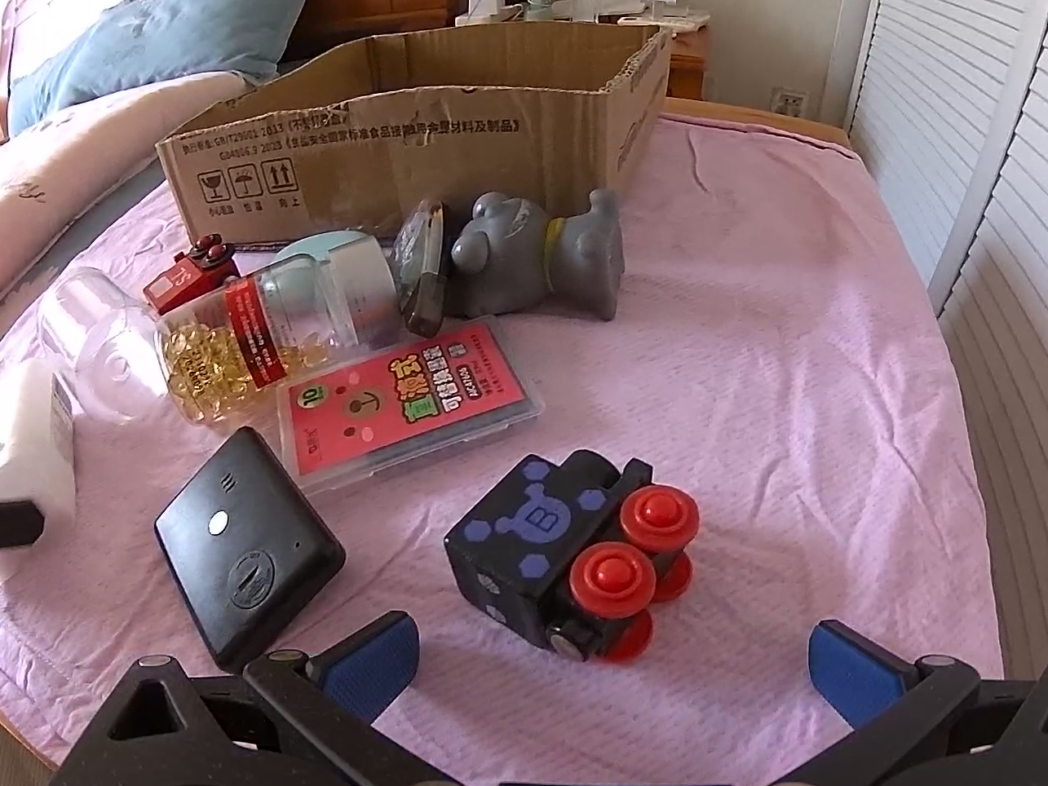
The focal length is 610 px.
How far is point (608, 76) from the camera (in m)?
0.390
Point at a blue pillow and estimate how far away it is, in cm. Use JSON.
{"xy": [198, 40], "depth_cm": 67.3}
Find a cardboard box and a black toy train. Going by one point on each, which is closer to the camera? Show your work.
Cardboard box: at (543, 113), depth ≈ 21.0 cm
Black toy train: at (565, 552), depth ≈ 13.8 cm
Compare the depths: 13.8 < 21.0
Closer to the camera: black toy train
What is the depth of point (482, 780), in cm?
12.9
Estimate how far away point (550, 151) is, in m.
0.223
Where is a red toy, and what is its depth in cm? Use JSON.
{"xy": [203, 268], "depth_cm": 22.0}
